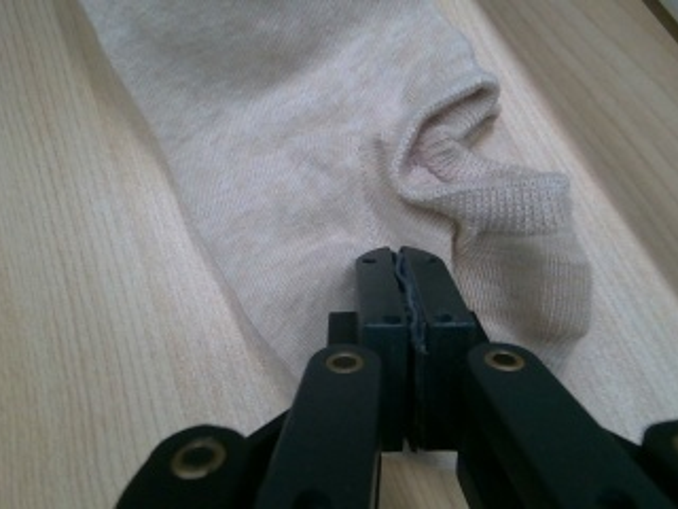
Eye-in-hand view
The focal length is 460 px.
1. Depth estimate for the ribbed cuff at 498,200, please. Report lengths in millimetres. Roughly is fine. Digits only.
96
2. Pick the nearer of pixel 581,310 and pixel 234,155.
pixel 581,310
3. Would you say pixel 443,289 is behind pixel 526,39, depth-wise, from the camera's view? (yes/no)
no
